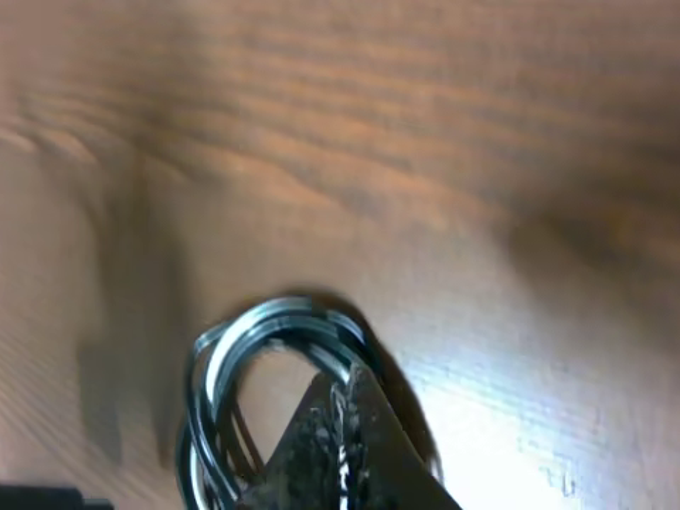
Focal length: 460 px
As seen in the photo, which lies farther from the camera: the spot at <165, 340> or the spot at <335, 55>?
=> spot at <165, 340>
Say which is more distant from the camera: the spot at <70, 70> or the spot at <437, 405>.
=> spot at <70, 70>
please estimate depth for the spot at <7, 361>
I need it in centimeters. Round it.
=> 29
From the camera, how far is the spot at <448, 165> (centimeters)? Round it.
=> 17
How long would a straight line from the spot at <7, 361> to the spot at <437, 405> be (centimeters)? Round it.
=> 28
